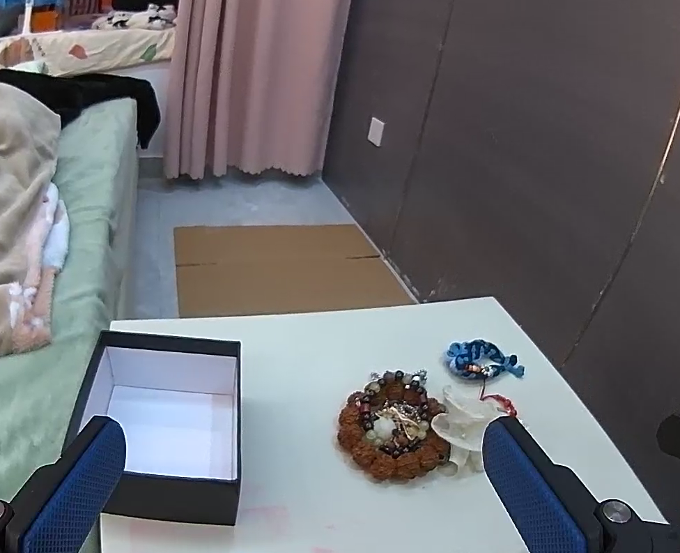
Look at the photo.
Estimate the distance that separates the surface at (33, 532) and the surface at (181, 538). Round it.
21 centimeters
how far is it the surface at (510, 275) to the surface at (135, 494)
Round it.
92 centimeters
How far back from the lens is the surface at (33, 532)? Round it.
5 centimeters
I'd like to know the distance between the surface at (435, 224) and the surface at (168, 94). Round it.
109 centimeters
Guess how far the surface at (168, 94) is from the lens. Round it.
143 centimeters
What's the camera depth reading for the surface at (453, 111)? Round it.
110 centimeters
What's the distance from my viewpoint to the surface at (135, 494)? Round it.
20 centimeters
